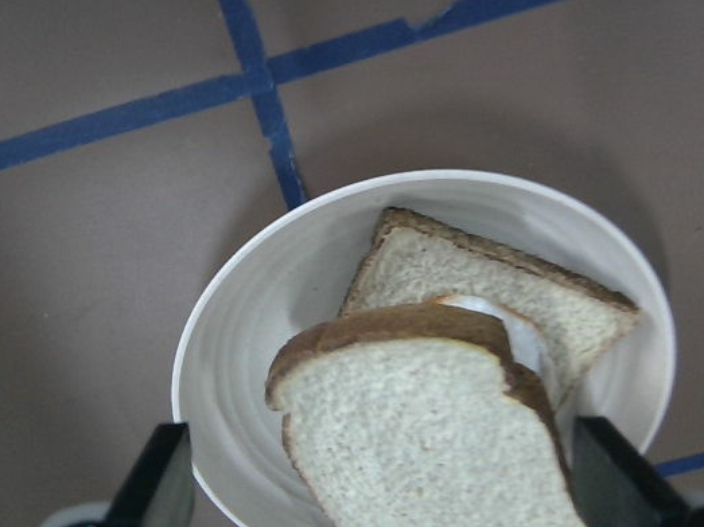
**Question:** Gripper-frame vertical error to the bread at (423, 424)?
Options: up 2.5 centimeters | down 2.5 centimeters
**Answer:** down 2.5 centimeters

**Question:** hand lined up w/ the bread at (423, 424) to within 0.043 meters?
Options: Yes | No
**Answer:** Yes

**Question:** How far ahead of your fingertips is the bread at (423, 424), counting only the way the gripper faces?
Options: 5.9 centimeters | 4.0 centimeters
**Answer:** 5.9 centimeters

